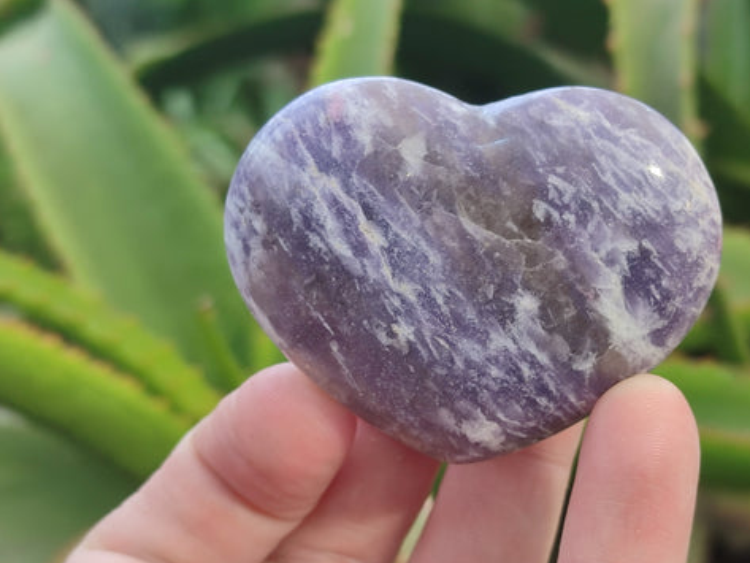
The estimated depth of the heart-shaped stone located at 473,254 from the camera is 18.1 centimetres.
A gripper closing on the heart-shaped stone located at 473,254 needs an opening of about 6.6 centimetres.
